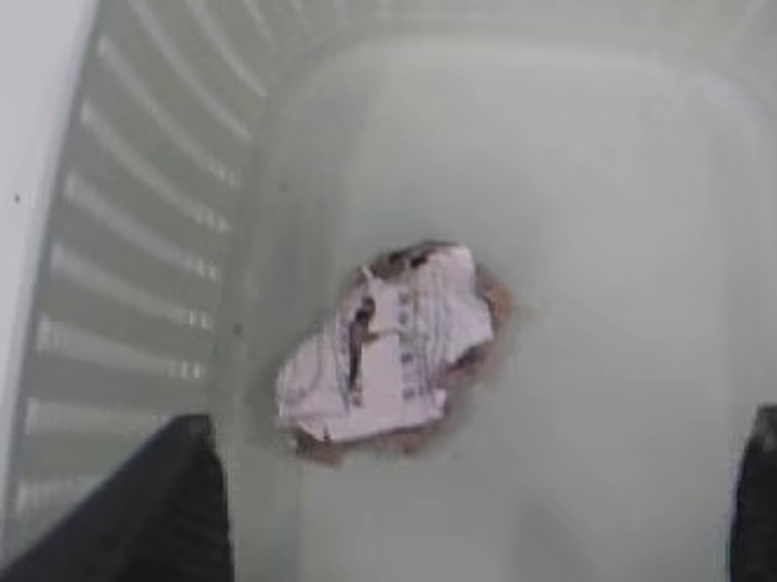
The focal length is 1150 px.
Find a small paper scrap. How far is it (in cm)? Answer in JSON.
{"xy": [407, 329], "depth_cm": 22.6}
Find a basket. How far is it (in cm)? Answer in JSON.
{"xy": [731, 88], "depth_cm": 26.9}
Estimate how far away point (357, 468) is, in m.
0.246
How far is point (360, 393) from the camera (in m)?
0.225
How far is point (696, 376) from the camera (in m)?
0.256
